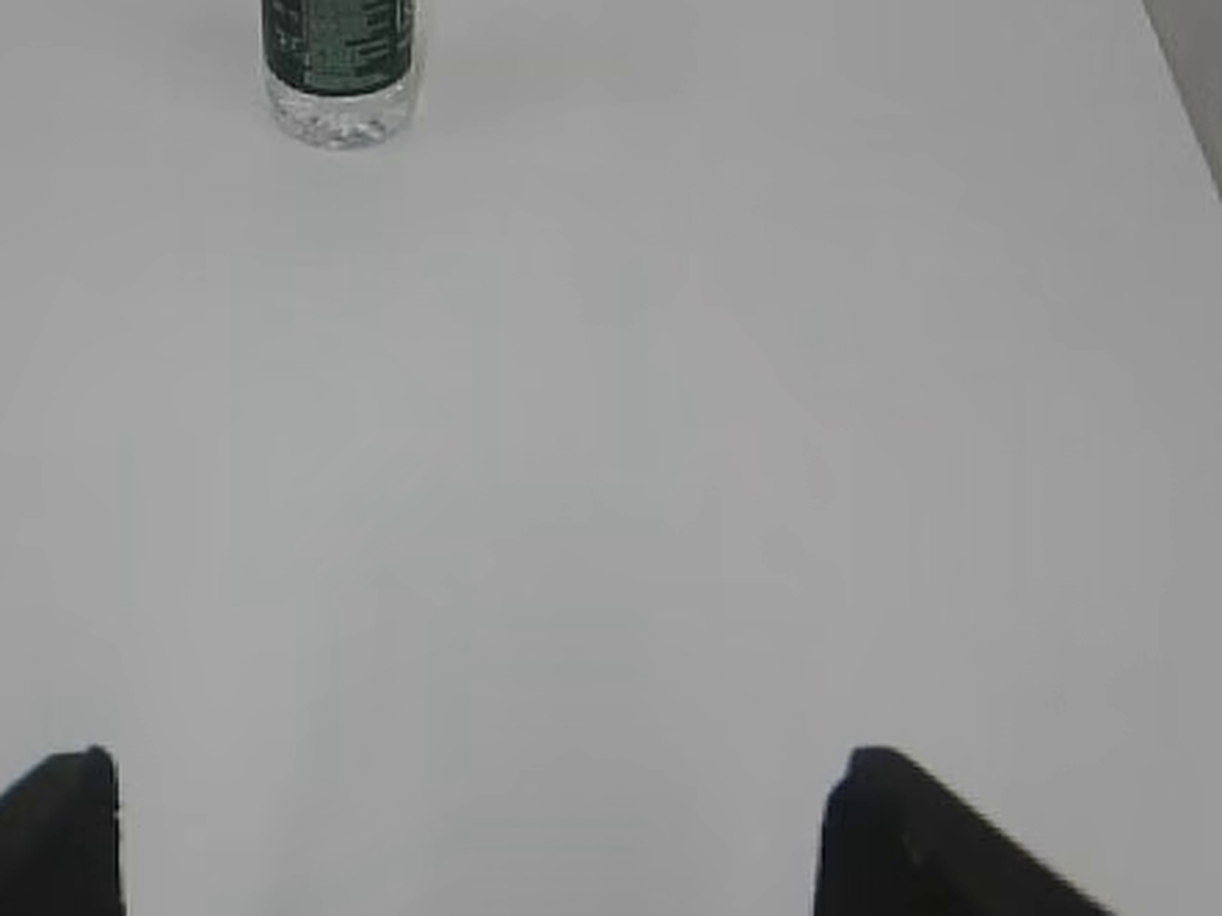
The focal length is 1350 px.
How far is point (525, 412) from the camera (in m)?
0.461
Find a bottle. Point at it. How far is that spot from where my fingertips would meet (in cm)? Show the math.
Where the fingertips would meet: at (465, 797), depth ≈ 12.1 cm
Bottle: at (337, 26), depth ≈ 49.9 cm
Forward = object depth − fingertip depth = 49.9 − 12.1 = 37.8 cm
Right of the fingertips ≈ -5.0 cm
Down from the fingertips ≈ -20.4 cm
Straight-line distance = √(forward² + right² + down²) = √(37.8² + (-5.0)² + (-20.4)²) = 43.2 cm
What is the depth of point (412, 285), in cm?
49.6
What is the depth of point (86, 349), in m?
0.465
